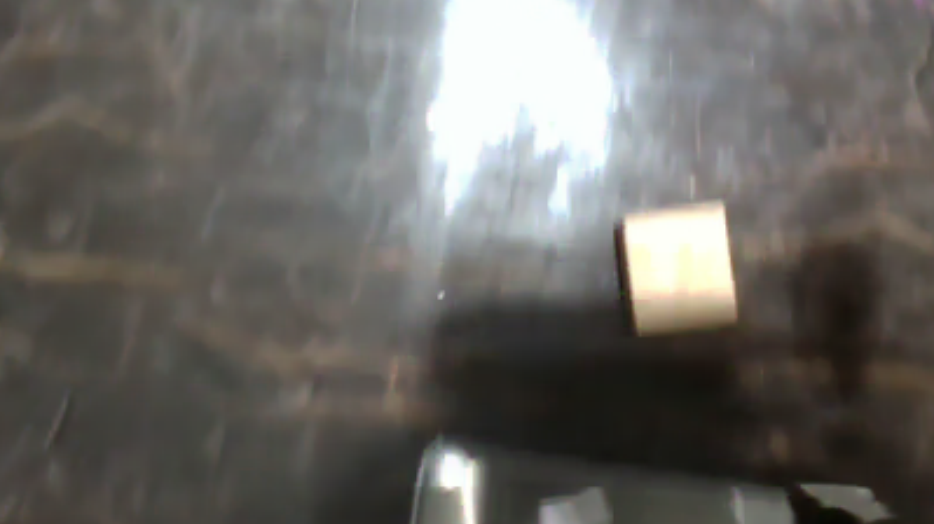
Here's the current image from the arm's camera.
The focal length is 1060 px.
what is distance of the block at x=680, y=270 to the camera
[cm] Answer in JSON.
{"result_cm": 31.4}
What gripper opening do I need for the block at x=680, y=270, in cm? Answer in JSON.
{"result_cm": 3.3}
